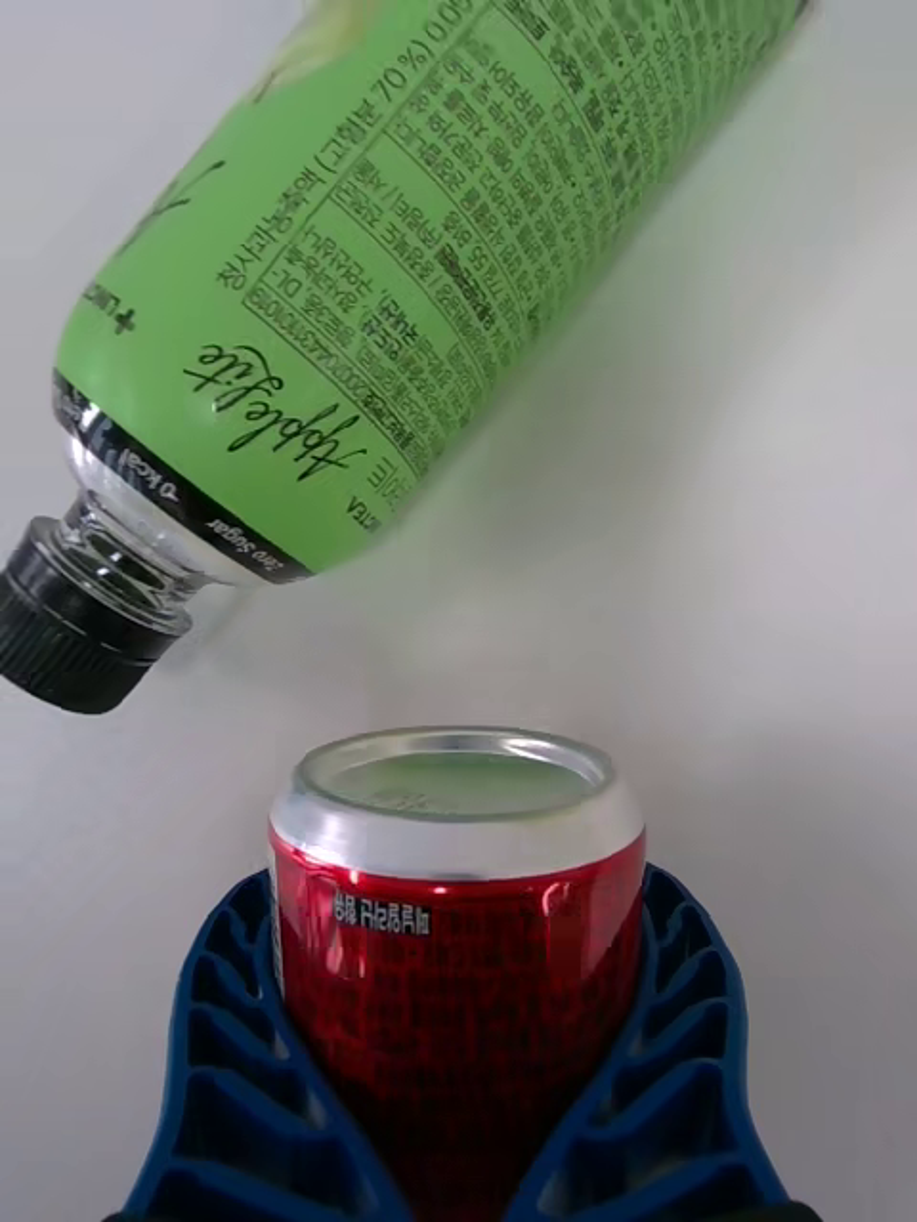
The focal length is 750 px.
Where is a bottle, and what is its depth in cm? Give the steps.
Pixel: (371, 243)
Edge pixels: (189, 163), (481, 404)
Size in the image = √((481 − 189)² + (404 − 163)²) = 379 px
Actual size ≈ 5.9 cm
Depth = focal length × actual size / size in the image = 750 × 5.9 / 379 = 11.7 cm
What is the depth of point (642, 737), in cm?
15.1
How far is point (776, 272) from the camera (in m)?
0.16
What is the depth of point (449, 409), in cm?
12.7
